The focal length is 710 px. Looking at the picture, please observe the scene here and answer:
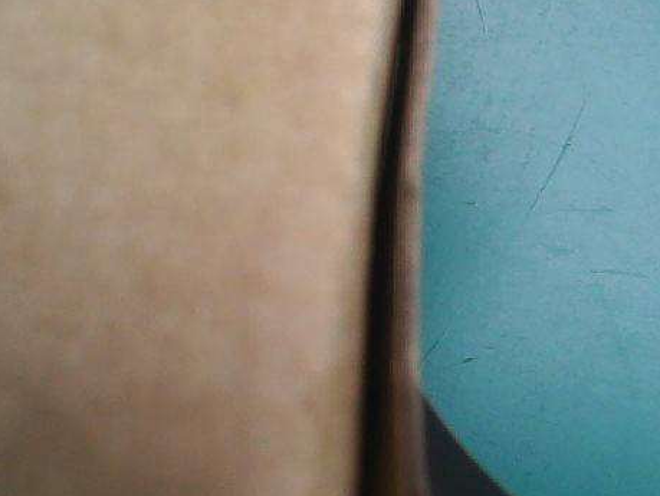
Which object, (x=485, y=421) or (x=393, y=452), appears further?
(x=485, y=421)

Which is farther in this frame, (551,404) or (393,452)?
(551,404)

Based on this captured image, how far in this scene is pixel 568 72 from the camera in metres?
0.235

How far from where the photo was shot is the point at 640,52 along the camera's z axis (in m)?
0.232

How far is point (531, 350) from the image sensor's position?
25.0 cm

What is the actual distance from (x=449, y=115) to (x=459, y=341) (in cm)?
7.9

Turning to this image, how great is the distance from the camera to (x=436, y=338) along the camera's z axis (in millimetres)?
253

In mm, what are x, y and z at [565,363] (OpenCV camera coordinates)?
(82, 40, 250)

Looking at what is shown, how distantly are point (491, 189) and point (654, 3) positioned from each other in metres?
0.080

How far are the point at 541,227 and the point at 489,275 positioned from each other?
2.4 cm

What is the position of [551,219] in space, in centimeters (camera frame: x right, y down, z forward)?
(7.6, -1.0, 24.3)

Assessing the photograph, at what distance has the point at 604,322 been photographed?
24.6 centimetres

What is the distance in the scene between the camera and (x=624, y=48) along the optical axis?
233mm

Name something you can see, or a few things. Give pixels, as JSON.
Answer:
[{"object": "board", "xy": [125, 249]}, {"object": "open cover", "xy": [138, 219]}]

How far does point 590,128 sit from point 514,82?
1.17 inches

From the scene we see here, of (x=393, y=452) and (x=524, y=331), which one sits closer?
(x=393, y=452)

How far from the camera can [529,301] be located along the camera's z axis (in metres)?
0.247

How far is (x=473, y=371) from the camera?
0.830ft
